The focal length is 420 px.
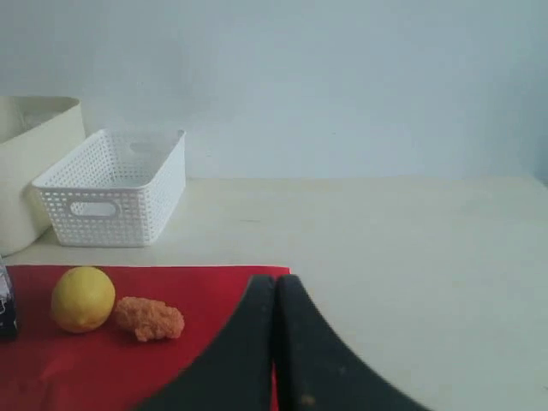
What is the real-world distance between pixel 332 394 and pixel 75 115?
636 mm

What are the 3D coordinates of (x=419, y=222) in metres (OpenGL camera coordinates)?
(0.207, -0.047, -0.593)

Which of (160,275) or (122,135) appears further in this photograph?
(122,135)

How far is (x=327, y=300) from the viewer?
0.45m

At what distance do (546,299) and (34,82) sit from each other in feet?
2.46

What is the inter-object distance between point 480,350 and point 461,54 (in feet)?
1.38

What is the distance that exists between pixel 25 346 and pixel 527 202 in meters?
0.67

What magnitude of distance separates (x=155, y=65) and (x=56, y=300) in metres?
0.38

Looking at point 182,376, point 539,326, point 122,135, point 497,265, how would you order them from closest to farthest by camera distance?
point 182,376
point 539,326
point 497,265
point 122,135

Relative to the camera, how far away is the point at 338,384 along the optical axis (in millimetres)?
68

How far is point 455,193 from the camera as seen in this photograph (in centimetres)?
66.7

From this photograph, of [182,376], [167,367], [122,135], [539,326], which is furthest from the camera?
[122,135]

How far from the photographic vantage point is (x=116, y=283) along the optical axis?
46.3 cm

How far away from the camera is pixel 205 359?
0.08m

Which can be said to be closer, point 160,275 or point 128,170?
point 160,275

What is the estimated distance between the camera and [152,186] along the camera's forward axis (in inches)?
20.39

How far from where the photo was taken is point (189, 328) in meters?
0.41

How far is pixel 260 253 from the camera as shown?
53.1 centimetres

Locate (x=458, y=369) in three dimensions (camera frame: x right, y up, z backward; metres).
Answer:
(0.164, -0.160, -0.376)

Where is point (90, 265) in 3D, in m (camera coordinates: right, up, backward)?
(-0.220, -0.093, -0.514)

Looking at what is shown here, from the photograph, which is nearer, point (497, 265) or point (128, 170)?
point (497, 265)

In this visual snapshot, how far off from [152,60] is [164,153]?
148 mm

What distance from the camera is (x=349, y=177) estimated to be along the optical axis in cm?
72.0
